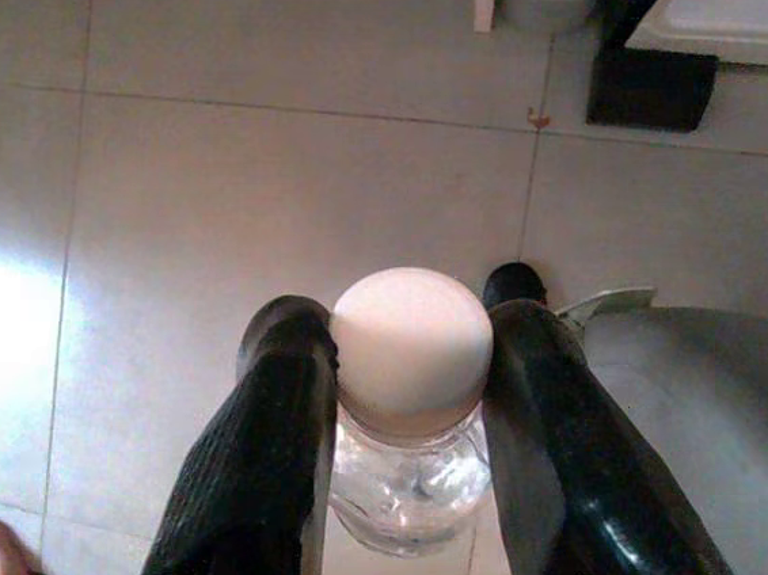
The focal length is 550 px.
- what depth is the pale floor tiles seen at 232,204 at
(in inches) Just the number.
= 26
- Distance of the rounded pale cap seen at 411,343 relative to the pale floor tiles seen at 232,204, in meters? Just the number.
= 0.61
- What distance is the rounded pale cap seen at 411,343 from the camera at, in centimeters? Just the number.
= 9
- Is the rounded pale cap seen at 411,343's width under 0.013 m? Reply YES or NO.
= NO.
